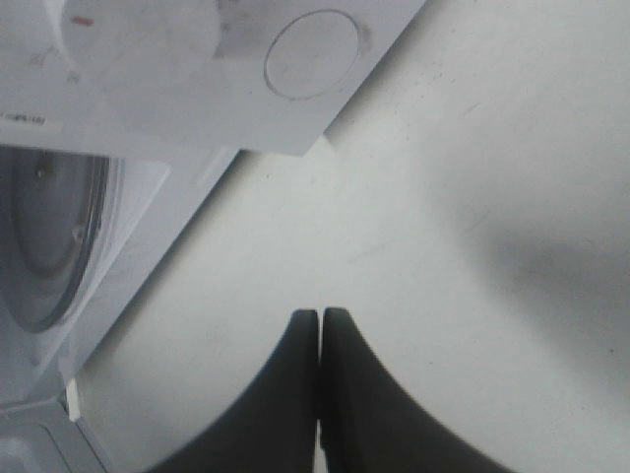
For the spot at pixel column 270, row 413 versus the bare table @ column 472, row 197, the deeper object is the bare table @ column 472, row 197.
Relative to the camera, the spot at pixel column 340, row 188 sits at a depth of 22 centimeters.
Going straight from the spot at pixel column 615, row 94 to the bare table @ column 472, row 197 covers 5 centimeters.
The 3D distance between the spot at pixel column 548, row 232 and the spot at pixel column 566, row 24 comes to 6 centimeters.
